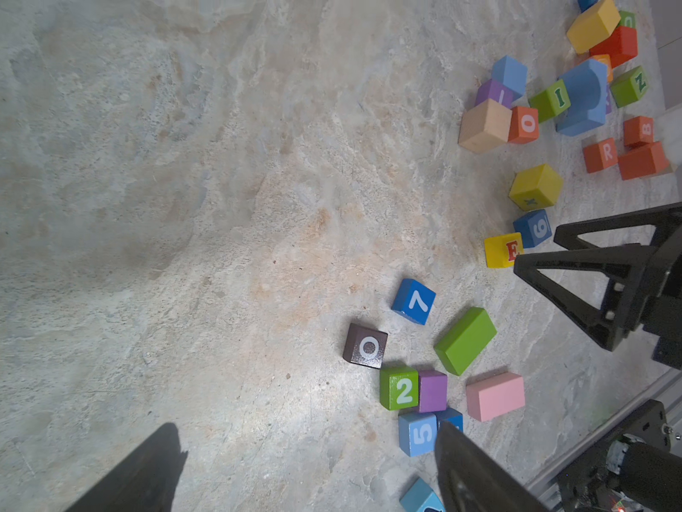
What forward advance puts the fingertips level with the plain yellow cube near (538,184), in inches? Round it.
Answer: 9 inches.
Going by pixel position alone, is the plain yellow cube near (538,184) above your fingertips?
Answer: Yes.
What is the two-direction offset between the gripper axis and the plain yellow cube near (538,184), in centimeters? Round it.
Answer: 22 centimeters right; 3 centimeters up.
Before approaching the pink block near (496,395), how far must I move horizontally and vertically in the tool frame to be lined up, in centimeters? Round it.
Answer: 18 centimeters right; 14 centimeters down.
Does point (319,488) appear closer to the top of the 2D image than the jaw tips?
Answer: No.
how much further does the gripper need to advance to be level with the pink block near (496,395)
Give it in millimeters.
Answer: 133 millimeters.
